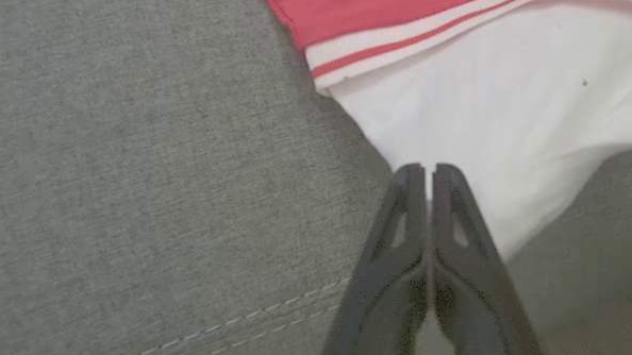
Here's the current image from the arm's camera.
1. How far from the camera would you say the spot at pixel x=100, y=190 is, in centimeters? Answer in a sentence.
Relative to the camera, the spot at pixel x=100, y=190 sits at a depth of 18.7 cm.
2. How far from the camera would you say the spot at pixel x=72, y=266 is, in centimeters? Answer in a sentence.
Relative to the camera, the spot at pixel x=72, y=266 sits at a depth of 18.3 cm.
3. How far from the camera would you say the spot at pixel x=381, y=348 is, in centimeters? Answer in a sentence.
Relative to the camera, the spot at pixel x=381, y=348 sits at a depth of 6.8 cm.
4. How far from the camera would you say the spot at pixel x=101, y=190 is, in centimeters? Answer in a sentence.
Relative to the camera, the spot at pixel x=101, y=190 sits at a depth of 18.7 cm.
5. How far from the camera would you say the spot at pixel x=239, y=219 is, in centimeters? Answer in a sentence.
Relative to the camera, the spot at pixel x=239, y=219 sits at a depth of 18.9 cm.
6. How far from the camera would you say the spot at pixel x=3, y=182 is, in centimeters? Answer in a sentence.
Relative to the camera, the spot at pixel x=3, y=182 sits at a depth of 18.6 cm.
